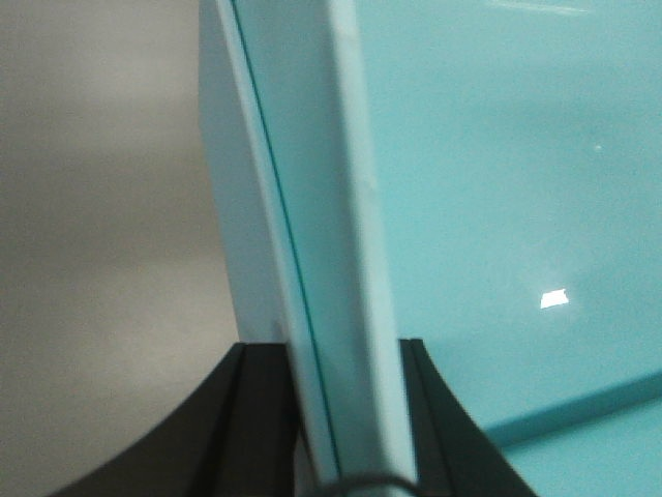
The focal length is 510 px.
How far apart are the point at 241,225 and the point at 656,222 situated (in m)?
0.202

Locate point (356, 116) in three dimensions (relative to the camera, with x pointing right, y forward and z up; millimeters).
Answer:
(6, 74, 16)

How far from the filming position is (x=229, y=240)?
191 millimetres

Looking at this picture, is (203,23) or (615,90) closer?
(203,23)

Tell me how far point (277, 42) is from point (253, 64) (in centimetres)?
1.5

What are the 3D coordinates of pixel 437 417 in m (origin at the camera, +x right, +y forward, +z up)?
(0.018, 0.078, -0.029)

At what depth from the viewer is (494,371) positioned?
0.609 ft

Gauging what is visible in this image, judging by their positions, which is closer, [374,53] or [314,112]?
[314,112]

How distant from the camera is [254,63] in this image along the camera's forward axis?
4.33 inches

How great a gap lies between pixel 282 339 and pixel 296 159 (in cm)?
3.7

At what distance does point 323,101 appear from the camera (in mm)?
81

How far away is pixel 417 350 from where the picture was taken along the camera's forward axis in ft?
0.318

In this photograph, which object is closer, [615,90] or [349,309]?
[349,309]

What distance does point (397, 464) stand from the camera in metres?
0.067

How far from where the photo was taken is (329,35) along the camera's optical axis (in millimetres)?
76

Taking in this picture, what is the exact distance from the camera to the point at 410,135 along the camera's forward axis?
0.616ft

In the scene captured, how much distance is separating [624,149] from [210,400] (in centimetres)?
22.9
